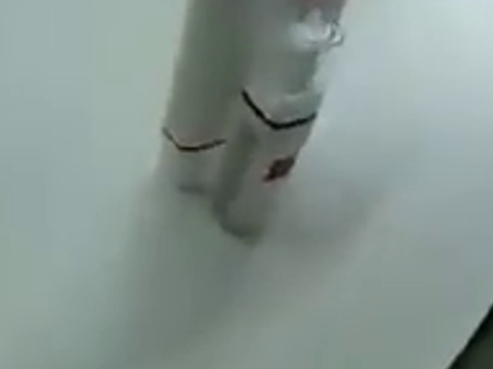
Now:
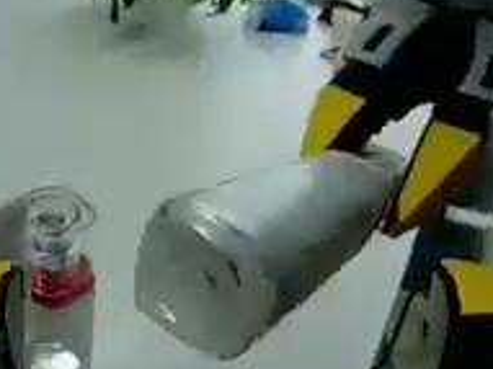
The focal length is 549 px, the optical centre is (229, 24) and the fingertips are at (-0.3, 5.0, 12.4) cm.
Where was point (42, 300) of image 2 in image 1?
out of view
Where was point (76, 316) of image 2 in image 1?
[328, 2]
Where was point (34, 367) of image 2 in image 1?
[291, 29]
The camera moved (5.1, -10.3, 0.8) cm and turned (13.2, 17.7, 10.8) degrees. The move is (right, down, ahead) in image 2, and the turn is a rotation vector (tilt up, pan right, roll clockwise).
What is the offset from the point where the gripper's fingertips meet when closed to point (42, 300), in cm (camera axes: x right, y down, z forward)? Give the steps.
In image 1: out of view, so can't triangulate
Depth ≈ 24.1 cm
Right of the camera ≈ -9.5 cm
Down from the camera ≈ 14.0 cm
Offset = (right, down, depth) - fingertips = (-9.5, 14.0, 24.1) - (-0.3, 5.0, 12.4) = (-9.2, 9.0, 11.7) cm
If I closed now, would that point be between the fingertips? no
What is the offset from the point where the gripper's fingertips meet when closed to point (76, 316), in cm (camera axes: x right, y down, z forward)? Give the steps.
In image 1: (328, 2)
Lens distortion: too large to triangulate
Depth ≈ 25.6 cm
Right of the camera ≈ -8.2 cm
Down from the camera ≈ 15.7 cm
Offset = (right, down, depth) - fingertips = (-8.2, 15.7, 25.6) - (-0.3, 5.0, 12.4) = (-7.9, 10.7, 13.2) cm
If I closed now, would that point be between the fingertips? no
